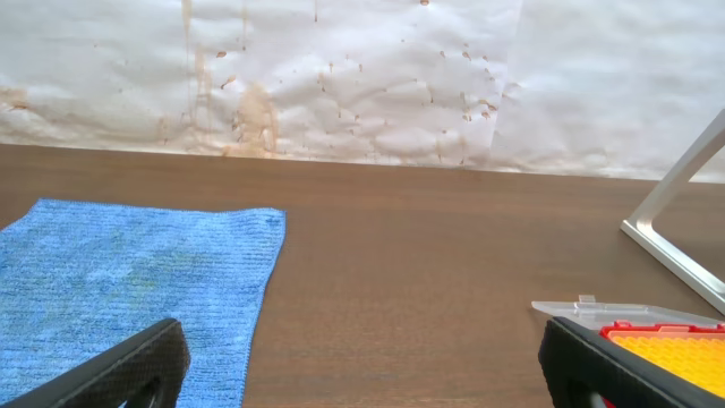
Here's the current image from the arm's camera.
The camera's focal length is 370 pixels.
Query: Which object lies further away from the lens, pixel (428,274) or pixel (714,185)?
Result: Pixel (714,185)
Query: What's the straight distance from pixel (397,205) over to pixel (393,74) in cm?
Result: Approx. 21.2 cm
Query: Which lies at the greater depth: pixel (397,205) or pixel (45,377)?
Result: Pixel (397,205)
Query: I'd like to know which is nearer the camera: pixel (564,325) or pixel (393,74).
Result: Pixel (564,325)
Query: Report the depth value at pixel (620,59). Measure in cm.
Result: Approx. 57.4 cm
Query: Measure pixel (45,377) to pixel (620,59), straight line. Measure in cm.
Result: Approx. 79.2 cm
